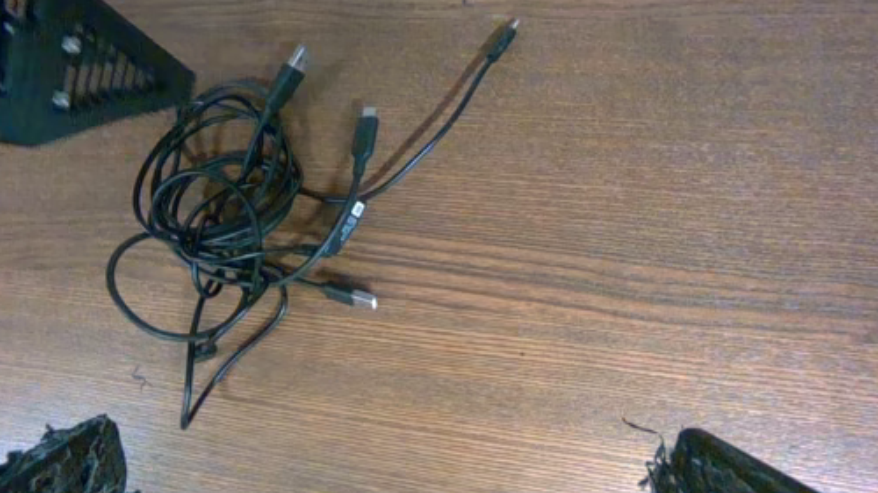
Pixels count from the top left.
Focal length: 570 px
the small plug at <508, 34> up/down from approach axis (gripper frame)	4.5 cm up
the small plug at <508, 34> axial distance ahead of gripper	27.9 cm
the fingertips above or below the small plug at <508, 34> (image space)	below
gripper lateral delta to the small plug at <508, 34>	6.0 cm to the right
